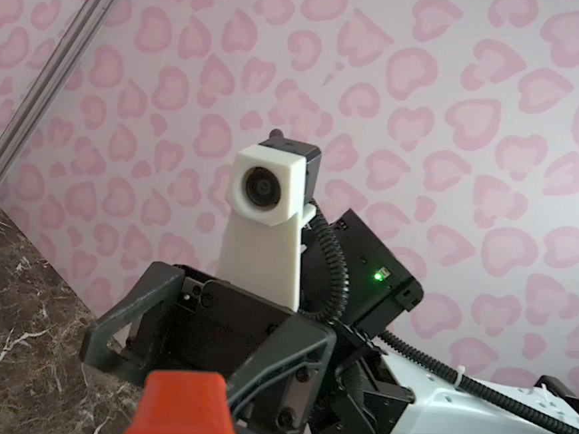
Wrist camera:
Which sits further from the lens, the spot at pixel [90, 344] or the spot at pixel [250, 233]?

spot at pixel [250, 233]

How much more distant than the spot at pixel [470, 405] is the spot at pixel [445, 210]? Measure in cm. Leave out the unit.

41.1

Can you tell if the spot at pixel [72, 194] is more than 150 centimetres away from the camera? (Y/N)

N

